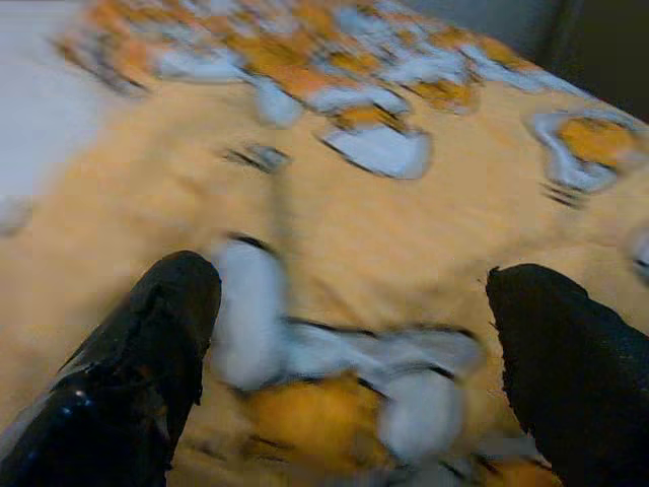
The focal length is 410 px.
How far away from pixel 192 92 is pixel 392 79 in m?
0.356

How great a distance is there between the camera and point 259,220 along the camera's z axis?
312 mm

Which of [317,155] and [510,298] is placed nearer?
[510,298]

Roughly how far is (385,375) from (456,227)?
15.2cm

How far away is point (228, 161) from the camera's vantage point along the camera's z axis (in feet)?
1.093

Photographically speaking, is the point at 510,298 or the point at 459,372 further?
the point at 459,372

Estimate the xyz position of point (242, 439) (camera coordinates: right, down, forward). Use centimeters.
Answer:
(-5.5, 13.7, 28.0)

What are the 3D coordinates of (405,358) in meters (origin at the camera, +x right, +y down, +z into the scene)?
(0.067, 0.098, 0.338)

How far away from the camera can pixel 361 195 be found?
405 millimetres

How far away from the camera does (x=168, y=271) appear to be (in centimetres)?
8.7

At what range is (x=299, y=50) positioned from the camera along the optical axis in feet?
2.383

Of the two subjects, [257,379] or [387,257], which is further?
[387,257]

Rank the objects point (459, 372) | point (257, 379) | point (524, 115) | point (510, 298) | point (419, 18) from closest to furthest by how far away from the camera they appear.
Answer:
point (510, 298)
point (257, 379)
point (459, 372)
point (524, 115)
point (419, 18)

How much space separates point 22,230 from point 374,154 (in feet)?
1.097

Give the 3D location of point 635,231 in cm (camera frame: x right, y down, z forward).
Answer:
(31.0, -0.8, 40.6)

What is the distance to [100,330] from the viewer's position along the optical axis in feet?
0.223

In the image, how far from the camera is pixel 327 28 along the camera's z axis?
84.7cm

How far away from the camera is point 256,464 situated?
284mm

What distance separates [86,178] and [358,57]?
562 millimetres

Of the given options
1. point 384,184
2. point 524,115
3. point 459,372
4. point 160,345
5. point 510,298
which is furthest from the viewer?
point 524,115

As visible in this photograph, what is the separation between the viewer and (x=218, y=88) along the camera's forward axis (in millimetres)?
424

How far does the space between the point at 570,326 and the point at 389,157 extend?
40.0 cm

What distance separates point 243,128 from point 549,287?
33.5cm
